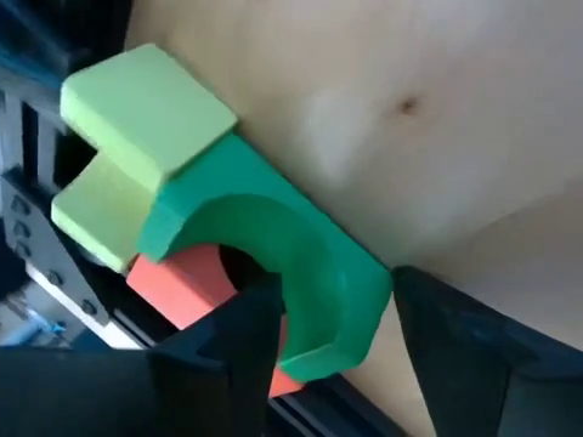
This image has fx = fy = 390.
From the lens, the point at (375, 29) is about 7.8 cm away.
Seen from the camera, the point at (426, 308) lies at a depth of 8.7 cm.
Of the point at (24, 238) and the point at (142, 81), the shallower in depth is the point at (142, 81).
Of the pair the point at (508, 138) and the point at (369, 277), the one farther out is the point at (369, 277).
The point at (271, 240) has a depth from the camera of 10.9 cm.
